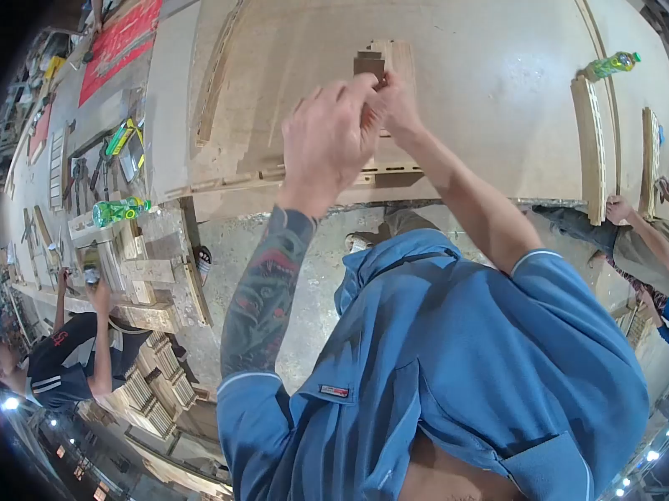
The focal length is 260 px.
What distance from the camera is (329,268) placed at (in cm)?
147.0

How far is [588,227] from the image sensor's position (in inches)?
27.80

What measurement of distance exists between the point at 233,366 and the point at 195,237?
1.411m

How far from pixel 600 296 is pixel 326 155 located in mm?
2910

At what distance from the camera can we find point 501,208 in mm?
275

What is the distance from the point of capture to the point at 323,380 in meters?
0.234

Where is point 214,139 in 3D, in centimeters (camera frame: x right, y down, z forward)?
(-29.7, -26.4, 52.8)

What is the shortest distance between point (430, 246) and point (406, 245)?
0.056 meters

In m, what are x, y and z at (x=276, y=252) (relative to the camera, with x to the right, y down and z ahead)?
(-0.056, 0.002, 0.242)

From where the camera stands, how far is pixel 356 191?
520mm

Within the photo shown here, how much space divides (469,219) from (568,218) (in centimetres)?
105.9

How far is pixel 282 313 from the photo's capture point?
26.7 cm

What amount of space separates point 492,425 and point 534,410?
0.035m

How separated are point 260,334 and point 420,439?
18.7 cm

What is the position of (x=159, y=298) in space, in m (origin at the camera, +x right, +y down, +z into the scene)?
(-0.653, 0.172, 0.776)

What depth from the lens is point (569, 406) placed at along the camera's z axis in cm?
10.0

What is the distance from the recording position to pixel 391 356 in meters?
0.246

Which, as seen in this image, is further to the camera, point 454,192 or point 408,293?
point 408,293

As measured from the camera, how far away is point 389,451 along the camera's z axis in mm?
130
